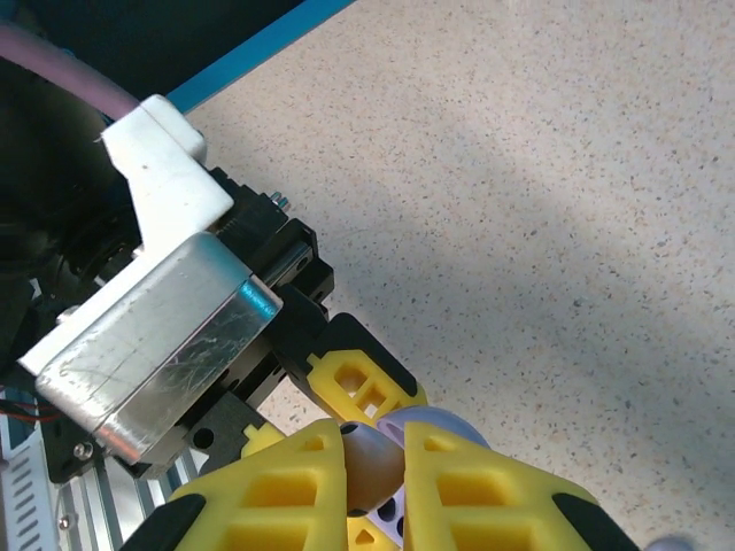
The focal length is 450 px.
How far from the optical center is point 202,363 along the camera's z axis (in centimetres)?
8.5

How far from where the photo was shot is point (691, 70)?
0.372 m

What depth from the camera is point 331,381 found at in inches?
5.78

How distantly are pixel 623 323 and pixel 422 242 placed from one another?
0.511 feet

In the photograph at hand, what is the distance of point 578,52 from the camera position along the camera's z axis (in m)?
0.416

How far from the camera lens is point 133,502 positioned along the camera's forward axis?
13.09 inches

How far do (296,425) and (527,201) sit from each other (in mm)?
247

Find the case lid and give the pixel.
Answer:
(451, 427)

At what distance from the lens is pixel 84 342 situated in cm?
8.1

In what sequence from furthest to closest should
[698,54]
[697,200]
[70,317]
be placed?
[698,54] → [697,200] → [70,317]

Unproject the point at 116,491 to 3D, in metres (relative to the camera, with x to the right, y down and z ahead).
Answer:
(-0.193, 0.162, 0.340)

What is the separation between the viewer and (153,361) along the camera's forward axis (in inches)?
3.21

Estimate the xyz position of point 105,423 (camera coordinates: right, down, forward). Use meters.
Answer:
(-0.047, 0.025, 0.078)

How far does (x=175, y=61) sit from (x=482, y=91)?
0.401m

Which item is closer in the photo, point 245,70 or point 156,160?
point 156,160

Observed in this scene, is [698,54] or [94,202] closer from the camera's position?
[94,202]

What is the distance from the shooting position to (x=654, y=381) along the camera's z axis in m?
0.275

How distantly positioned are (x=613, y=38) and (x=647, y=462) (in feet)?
1.212
